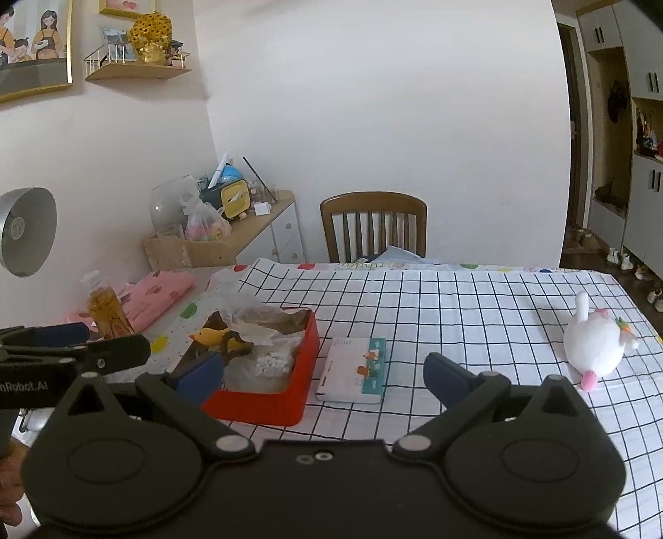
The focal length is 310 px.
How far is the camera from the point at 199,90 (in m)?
1.121

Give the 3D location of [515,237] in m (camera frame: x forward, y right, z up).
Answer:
(1.208, 0.869, 0.206)

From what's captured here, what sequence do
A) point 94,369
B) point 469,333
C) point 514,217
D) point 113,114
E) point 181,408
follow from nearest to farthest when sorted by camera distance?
point 181,408, point 94,369, point 469,333, point 113,114, point 514,217

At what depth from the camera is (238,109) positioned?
1188mm

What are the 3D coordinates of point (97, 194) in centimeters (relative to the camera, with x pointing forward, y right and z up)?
(70.5, -67.4, 26.2)

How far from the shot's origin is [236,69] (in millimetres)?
1087

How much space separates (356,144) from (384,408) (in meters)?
1.095

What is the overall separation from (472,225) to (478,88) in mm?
599

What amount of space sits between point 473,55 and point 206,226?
120.7 centimetres

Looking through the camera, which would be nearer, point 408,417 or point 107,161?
point 408,417

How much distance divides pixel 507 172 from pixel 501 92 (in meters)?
0.347

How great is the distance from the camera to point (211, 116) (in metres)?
1.220

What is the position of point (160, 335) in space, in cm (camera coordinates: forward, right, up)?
(58.0, -34.9, -11.1)

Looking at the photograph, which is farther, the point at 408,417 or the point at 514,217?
the point at 514,217

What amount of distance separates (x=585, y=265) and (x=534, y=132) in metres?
1.587

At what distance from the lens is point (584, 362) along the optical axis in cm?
30.4

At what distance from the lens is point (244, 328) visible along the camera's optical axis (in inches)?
16.27

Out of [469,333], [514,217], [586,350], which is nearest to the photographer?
[586,350]

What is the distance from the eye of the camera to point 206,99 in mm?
1177

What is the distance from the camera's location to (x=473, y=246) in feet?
4.205

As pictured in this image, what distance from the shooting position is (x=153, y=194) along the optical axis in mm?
841

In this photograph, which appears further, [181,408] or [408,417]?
[408,417]

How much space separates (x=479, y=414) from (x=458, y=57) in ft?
4.364
